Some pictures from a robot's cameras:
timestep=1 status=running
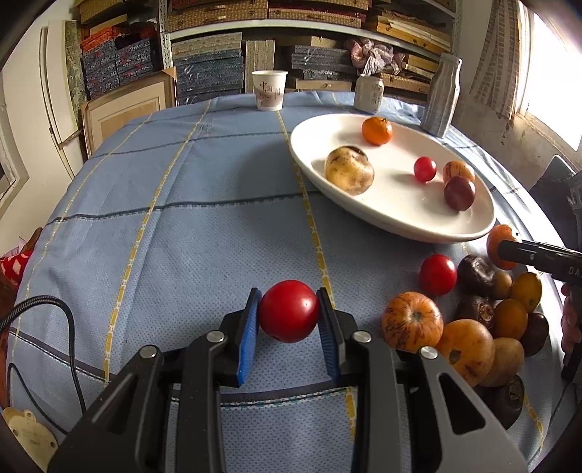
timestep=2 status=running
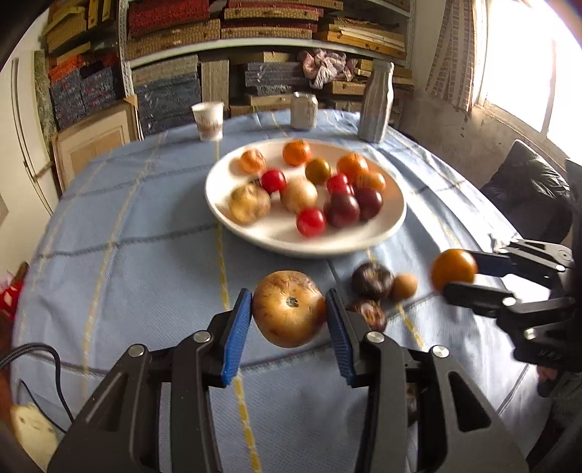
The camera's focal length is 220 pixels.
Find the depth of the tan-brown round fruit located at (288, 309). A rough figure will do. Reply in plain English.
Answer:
It's roughly 4 inches from the lens.
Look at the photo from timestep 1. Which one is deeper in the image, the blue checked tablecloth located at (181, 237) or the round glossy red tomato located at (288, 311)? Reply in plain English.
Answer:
The blue checked tablecloth is further away.
